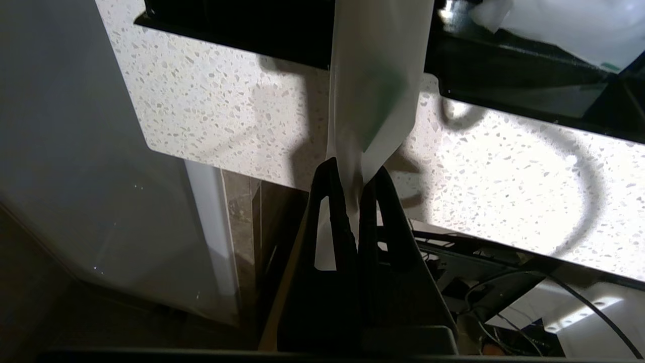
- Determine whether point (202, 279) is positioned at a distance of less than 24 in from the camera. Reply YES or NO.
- NO.
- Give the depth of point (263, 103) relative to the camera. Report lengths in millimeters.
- From the lens, point (263, 103) is about 212 mm away.
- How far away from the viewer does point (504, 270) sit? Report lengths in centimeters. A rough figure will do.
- Measured from the camera, point (504, 270) is 38 cm away.
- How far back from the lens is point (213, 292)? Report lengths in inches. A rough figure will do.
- In this image, the depth of point (213, 292) is roughly 40 in.
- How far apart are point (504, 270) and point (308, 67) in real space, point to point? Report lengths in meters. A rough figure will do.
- distance from point (504, 270) to point (308, 67) is roughly 0.34 m
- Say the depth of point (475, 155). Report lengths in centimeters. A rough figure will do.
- Point (475, 155) has a depth from the camera of 20 cm.
